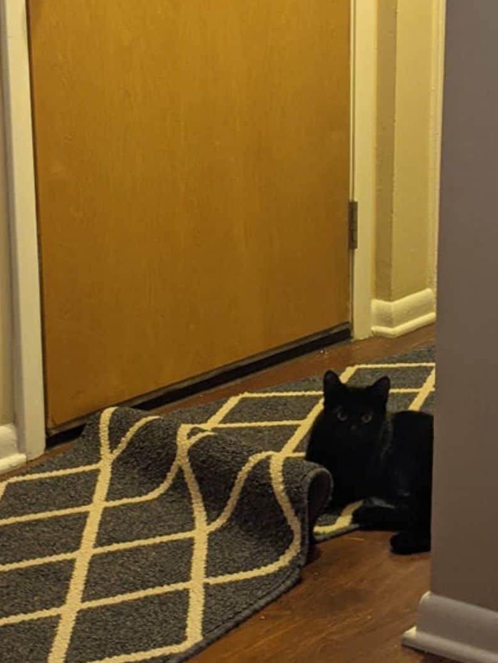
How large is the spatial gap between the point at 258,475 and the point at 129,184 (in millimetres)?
800

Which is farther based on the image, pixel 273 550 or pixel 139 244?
pixel 139 244

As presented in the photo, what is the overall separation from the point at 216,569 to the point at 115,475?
428 mm

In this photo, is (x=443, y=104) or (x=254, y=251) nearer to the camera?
(x=443, y=104)

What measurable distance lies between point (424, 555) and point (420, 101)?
1630mm

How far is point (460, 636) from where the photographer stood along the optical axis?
1826 mm

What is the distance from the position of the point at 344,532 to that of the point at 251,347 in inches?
37.9

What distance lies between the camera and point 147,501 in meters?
2.35

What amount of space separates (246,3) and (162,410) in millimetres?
930

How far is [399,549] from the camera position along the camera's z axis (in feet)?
7.12

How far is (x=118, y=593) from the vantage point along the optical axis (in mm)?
2025

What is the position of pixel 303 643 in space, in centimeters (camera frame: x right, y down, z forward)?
(8, 44, 189)

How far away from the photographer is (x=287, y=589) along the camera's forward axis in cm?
205

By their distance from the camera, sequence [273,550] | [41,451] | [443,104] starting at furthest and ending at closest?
[41,451]
[273,550]
[443,104]

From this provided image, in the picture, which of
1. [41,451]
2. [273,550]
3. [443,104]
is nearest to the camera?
[443,104]

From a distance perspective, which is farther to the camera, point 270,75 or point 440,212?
point 270,75

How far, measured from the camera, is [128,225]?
2.76 m

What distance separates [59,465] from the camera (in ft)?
8.29

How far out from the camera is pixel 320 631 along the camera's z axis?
1925 millimetres

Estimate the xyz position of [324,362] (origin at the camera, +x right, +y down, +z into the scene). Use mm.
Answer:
(185, 76, 3243)

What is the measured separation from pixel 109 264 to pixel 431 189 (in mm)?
1171

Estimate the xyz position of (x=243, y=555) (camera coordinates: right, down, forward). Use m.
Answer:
(-0.01, 0.36, 2.14)

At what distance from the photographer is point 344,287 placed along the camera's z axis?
3.41 meters
